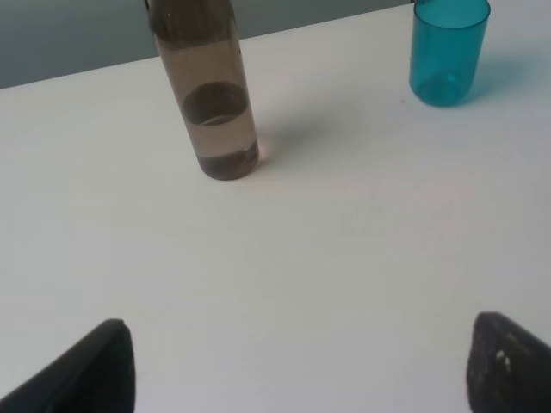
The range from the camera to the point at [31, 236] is 47cm.
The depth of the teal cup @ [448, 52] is 48cm.
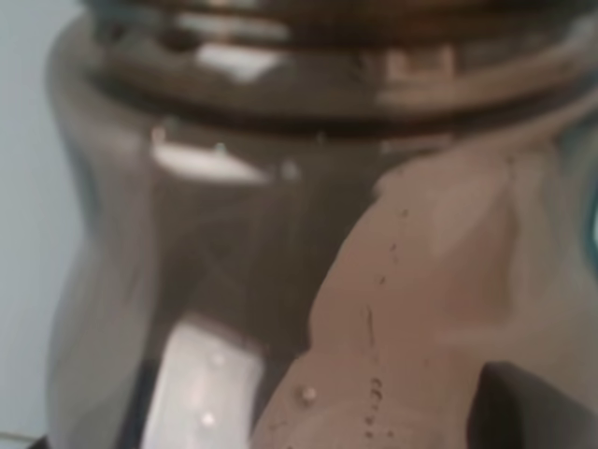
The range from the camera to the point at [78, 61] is 33cm.
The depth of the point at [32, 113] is 33cm.
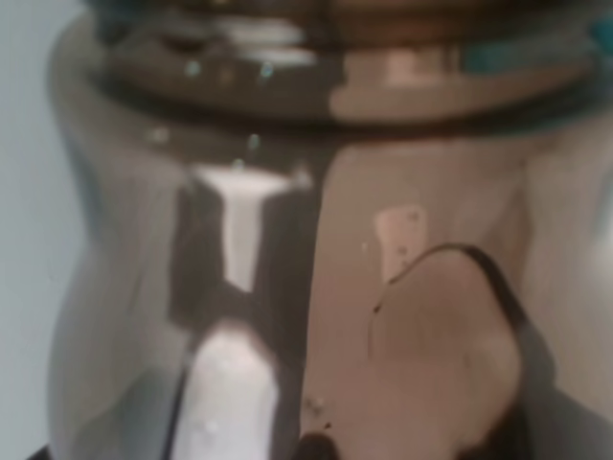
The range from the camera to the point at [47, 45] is 33cm.
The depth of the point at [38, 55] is 33cm.
